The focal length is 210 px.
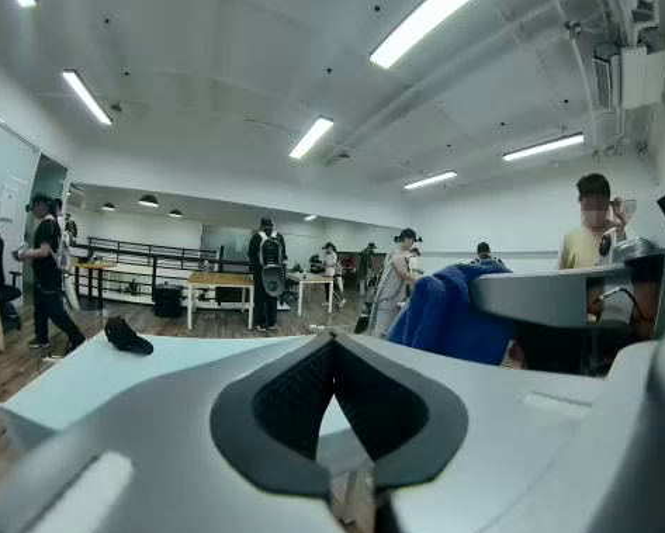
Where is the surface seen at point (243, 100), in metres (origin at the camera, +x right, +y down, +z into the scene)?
(-1.438, -2.594, 2.587)

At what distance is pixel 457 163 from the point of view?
3.615 meters

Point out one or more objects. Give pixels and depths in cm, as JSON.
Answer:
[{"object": "cloth", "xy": [446, 312], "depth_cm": 13.8}]

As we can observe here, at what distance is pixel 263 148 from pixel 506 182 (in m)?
5.324

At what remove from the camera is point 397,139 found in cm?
334.5

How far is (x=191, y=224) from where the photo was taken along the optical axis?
6.054 metres

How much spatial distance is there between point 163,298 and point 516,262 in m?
6.501

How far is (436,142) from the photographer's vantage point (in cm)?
322.1

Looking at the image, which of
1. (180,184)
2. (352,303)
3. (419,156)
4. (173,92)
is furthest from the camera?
(352,303)

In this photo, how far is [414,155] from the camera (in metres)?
3.796

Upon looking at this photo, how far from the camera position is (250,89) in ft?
7.626

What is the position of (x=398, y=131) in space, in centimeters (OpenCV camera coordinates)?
(115.2, -227.9, 307.0)

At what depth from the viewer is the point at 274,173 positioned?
4.050 meters

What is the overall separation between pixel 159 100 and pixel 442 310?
14.871 ft

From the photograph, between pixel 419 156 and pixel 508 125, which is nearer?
pixel 508 125

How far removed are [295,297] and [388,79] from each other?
204.55 inches

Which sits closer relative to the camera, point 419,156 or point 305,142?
point 305,142

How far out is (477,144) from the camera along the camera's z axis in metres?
2.912
